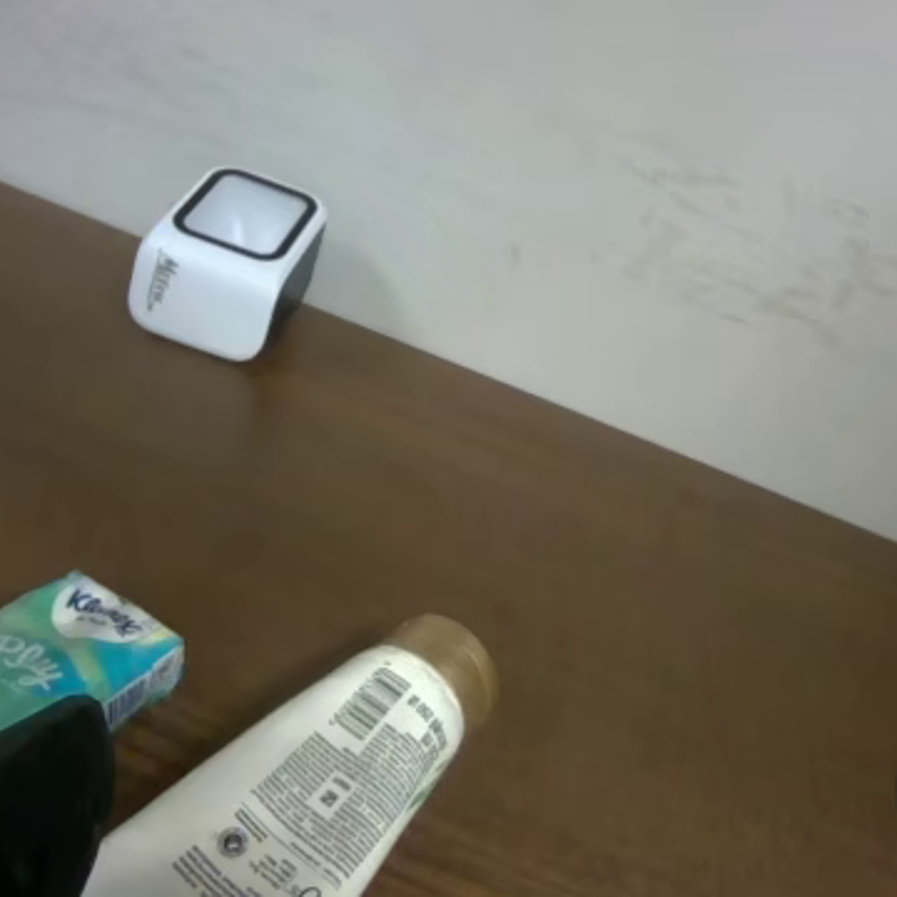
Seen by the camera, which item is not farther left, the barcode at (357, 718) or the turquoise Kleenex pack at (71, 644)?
the barcode
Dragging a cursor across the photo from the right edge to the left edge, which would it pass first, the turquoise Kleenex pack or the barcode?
the barcode
